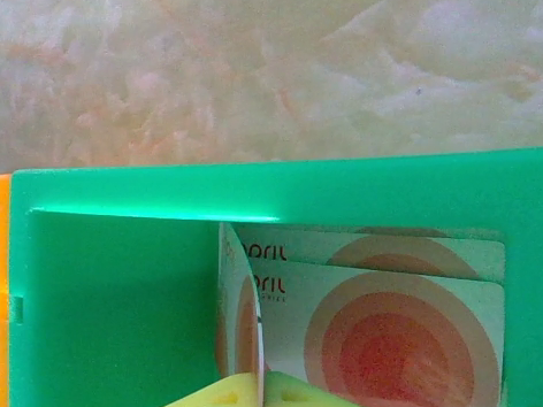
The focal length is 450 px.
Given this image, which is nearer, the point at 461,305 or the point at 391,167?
the point at 391,167

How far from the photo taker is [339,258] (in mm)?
133

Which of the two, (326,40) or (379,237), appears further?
(326,40)

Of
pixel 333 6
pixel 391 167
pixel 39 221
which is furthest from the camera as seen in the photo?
pixel 333 6

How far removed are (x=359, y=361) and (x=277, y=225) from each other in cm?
4.7

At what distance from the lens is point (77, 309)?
0.372ft

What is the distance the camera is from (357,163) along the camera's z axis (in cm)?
6.8

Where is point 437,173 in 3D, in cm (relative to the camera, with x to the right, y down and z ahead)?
(2.2, -0.4, 6.2)

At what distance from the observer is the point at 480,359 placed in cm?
11.5

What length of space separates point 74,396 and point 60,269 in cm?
3.4

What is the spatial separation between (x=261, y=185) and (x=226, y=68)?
114mm

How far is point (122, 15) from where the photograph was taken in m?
0.205

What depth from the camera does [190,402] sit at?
0.075 metres

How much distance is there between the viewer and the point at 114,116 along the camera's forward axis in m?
0.207

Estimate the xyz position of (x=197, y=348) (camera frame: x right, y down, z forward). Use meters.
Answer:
(-0.025, 0.049, 0.147)

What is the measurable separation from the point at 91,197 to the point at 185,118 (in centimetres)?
9.7

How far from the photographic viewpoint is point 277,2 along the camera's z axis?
0.543ft

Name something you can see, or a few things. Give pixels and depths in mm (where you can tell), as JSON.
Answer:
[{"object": "green bin", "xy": [111, 323], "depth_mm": 121}, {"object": "upright card", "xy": [238, 323]}, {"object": "ringed card", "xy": [387, 345], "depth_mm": 126}]
